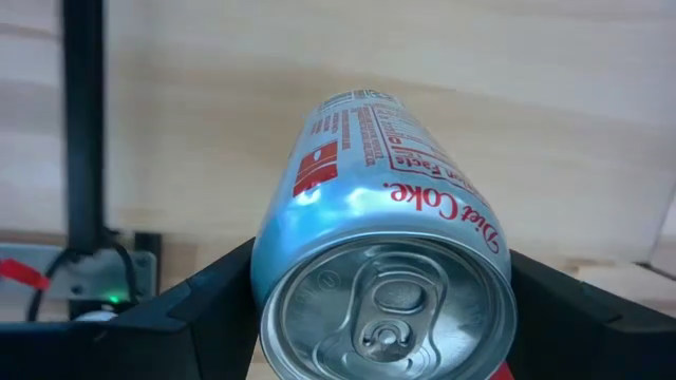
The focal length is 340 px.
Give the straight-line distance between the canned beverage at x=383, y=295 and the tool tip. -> approximately 0.036 meters
